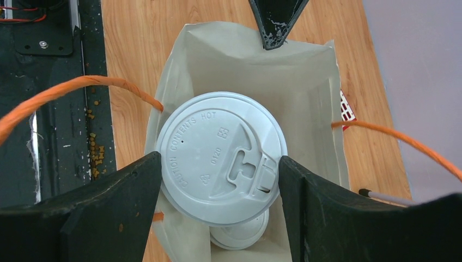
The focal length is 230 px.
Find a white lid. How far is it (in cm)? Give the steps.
Position in the image: (222, 147)
Edges: (213, 92), (231, 224)
Size in pixels = sqrt((231 - 213)**2 + (224 - 92)**2) = 133 px
True size ~ 8.1 cm
Distance = focal length * true size / size in pixels = 230 * 8.1 / 133 = 14.0 cm
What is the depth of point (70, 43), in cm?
36.1
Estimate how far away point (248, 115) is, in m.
0.146
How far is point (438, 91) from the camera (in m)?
0.557
